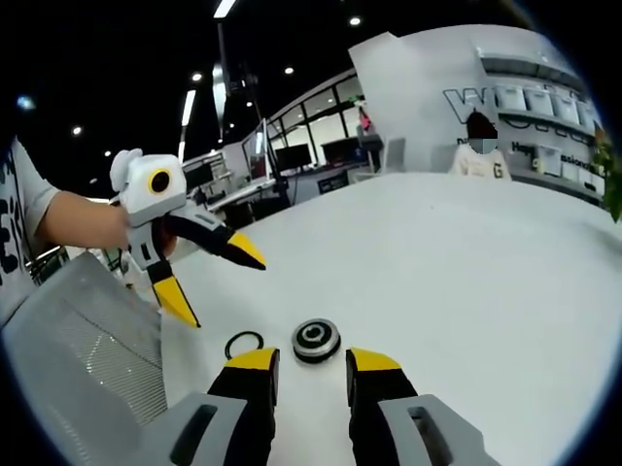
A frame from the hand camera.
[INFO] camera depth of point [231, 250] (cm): 19
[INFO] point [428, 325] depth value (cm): 16
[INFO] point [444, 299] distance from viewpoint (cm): 18
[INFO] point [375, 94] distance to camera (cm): 185
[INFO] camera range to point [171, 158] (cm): 16
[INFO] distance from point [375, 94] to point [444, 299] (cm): 255
